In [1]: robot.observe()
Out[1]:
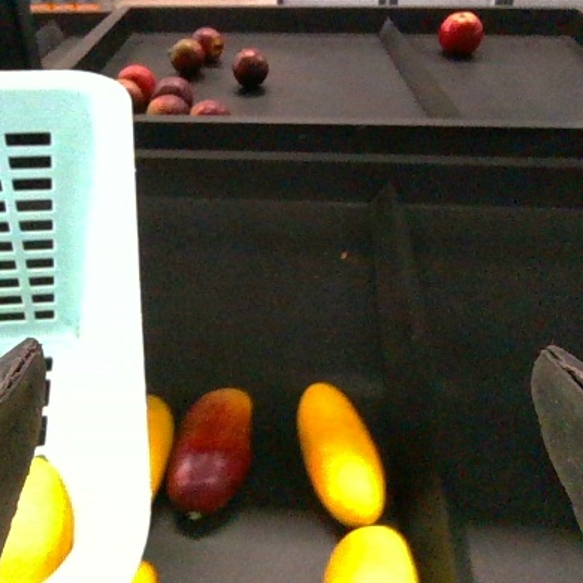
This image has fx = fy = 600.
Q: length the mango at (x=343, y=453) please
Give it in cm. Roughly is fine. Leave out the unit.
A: 13
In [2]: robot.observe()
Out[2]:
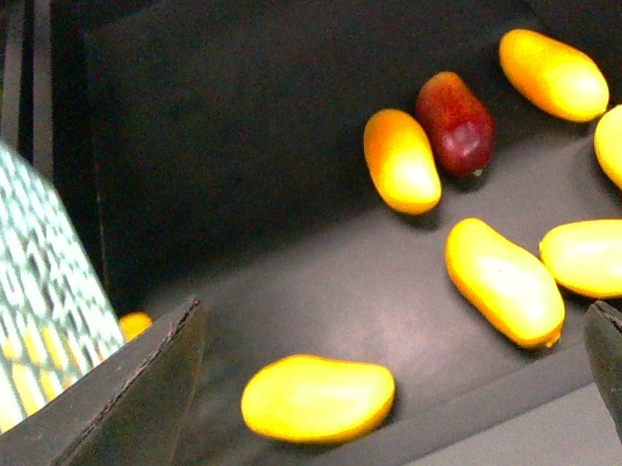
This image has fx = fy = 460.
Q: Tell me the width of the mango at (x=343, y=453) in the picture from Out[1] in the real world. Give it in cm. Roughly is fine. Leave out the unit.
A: 6
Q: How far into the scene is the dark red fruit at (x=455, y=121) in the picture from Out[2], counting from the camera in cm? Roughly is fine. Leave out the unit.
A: 43
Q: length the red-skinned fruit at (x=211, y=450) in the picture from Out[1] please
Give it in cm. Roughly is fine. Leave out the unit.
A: 10
